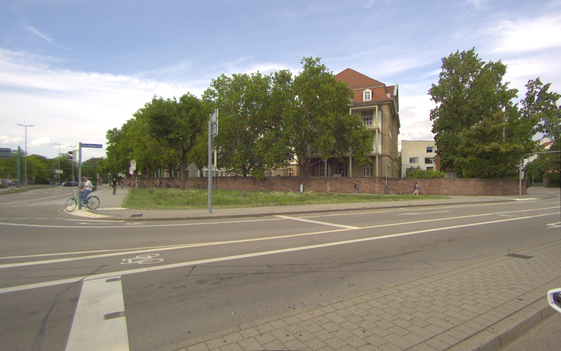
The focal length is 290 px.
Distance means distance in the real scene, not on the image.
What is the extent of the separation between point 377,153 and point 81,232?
48433mm

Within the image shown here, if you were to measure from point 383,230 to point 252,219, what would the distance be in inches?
222

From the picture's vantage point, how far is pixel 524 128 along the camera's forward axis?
3905 cm

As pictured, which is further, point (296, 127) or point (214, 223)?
point (296, 127)

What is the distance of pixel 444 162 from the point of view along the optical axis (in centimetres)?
6895

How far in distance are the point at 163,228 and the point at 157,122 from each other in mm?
22005

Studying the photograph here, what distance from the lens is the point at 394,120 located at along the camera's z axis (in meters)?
66.0

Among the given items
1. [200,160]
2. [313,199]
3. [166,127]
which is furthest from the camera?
[200,160]

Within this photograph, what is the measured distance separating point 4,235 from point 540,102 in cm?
5369

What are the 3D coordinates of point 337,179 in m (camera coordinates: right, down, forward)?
(7.89, 0.30, 41.28)

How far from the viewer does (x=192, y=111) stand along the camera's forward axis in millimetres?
32198

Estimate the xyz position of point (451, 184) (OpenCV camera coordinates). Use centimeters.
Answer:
(2282, 84, 3879)

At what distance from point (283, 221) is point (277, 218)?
1067mm

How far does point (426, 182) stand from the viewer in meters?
38.6

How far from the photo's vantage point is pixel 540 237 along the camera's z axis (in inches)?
283

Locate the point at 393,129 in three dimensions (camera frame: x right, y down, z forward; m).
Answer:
(24.93, -10.31, 64.56)

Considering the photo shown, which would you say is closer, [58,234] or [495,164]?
[58,234]

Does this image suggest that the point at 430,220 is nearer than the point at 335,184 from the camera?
Yes

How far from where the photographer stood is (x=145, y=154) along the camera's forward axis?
59.3m

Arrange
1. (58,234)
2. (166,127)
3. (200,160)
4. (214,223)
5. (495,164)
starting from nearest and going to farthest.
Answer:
(58,234), (214,223), (166,127), (495,164), (200,160)

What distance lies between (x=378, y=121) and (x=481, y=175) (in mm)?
18215

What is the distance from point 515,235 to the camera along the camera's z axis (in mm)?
8097

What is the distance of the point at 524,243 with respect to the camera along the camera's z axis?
641 cm
